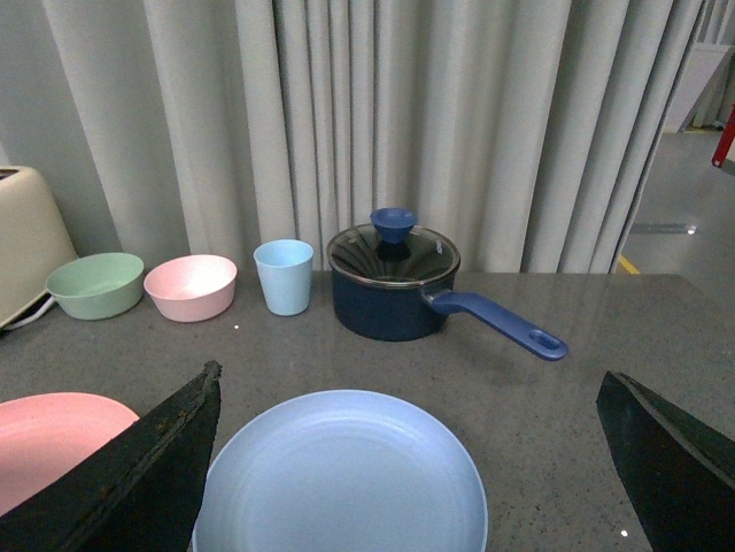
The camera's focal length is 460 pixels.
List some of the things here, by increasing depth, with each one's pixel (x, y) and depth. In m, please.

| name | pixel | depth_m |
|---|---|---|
| light blue plate | [342, 470] | 0.403 |
| pink plate | [43, 437] | 0.420 |
| light blue cup | [284, 266] | 0.572 |
| white curtain | [524, 133] | 0.610 |
| cream toaster | [35, 239] | 0.612 |
| dark blue saucepan | [365, 243] | 0.613 |
| pink bowl | [194, 288] | 0.668 |
| green bowl | [106, 285] | 0.668 |

